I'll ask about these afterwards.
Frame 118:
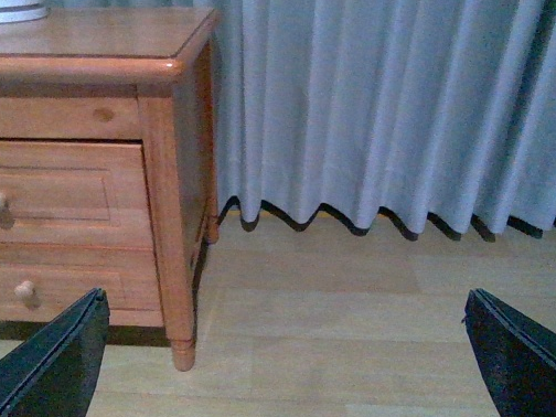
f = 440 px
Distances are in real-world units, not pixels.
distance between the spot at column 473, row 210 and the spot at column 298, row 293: 523 mm
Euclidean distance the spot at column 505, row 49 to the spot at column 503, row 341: 903 mm
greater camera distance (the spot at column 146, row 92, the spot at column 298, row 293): The spot at column 298, row 293
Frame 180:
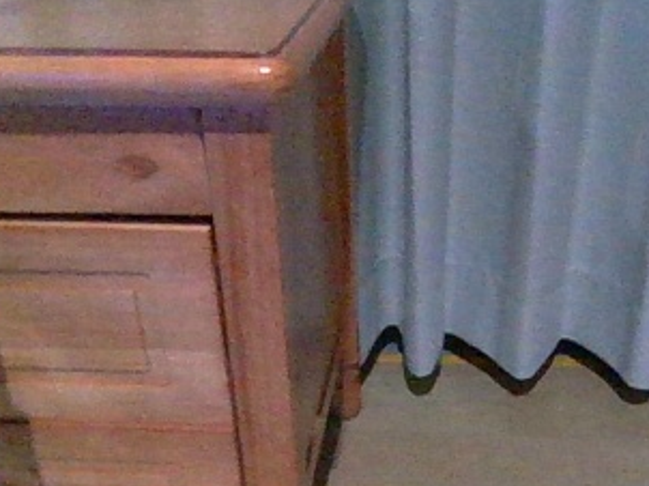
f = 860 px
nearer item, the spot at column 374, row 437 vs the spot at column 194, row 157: The spot at column 194, row 157
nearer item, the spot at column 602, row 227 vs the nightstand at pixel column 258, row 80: The nightstand at pixel column 258, row 80
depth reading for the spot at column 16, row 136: 510 mm
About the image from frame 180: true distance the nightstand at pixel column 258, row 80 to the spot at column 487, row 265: 606 mm
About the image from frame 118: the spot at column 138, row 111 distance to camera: 475 mm
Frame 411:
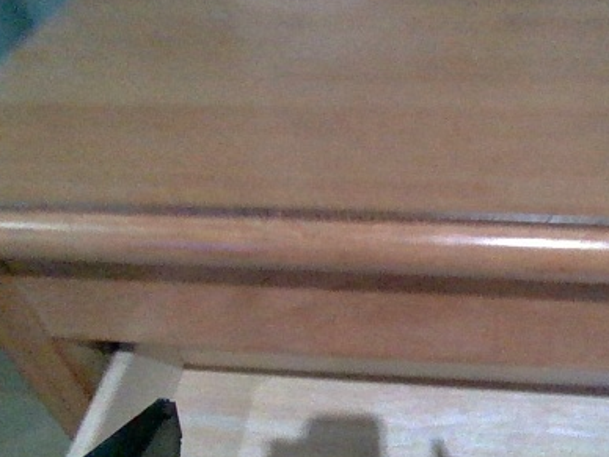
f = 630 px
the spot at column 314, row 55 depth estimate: 335 mm
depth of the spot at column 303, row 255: 230 mm
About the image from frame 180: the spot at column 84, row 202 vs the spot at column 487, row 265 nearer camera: The spot at column 84, row 202
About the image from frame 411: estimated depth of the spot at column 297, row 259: 232 mm
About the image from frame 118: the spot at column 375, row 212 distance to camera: 1059 mm
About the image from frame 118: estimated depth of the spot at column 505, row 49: 842 mm
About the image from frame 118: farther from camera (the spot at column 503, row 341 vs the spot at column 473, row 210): The spot at column 473, row 210
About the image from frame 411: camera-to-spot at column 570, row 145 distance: 246 mm
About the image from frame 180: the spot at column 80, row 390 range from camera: 585 mm
